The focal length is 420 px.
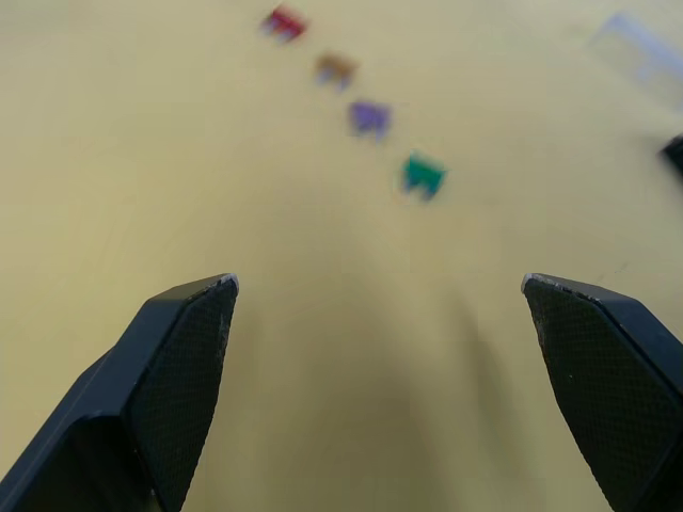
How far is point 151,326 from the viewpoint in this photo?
6.7 cm

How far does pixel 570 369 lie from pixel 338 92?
15.4cm

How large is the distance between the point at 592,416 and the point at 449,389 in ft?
0.162

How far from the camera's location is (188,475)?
0.073 meters

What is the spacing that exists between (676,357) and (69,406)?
8.7 centimetres

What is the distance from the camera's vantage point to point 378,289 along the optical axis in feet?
0.449

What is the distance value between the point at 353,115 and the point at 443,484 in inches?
5.75

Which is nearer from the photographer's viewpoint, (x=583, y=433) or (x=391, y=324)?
(x=583, y=433)

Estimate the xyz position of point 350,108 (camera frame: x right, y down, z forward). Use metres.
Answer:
(0.004, -0.067, 0.187)

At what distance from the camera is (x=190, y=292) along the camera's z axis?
8.0 cm

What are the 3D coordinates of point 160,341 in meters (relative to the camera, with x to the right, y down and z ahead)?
(-0.028, 0.013, 0.064)

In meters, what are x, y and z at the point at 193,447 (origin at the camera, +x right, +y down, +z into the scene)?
(-0.027, 0.034, 0.075)

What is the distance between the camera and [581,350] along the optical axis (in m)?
0.077

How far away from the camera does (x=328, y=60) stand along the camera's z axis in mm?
202

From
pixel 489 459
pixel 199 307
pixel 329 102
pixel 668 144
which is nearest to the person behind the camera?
pixel 199 307

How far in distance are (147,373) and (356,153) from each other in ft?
0.435

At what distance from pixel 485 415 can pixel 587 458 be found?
0.041 metres

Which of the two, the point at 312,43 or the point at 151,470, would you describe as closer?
the point at 151,470

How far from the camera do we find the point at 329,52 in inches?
8.18

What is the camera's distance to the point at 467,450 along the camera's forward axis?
0.361 feet

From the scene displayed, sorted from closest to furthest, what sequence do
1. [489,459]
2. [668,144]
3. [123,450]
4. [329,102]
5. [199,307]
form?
[123,450], [199,307], [489,459], [329,102], [668,144]

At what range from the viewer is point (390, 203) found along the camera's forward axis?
0.158m
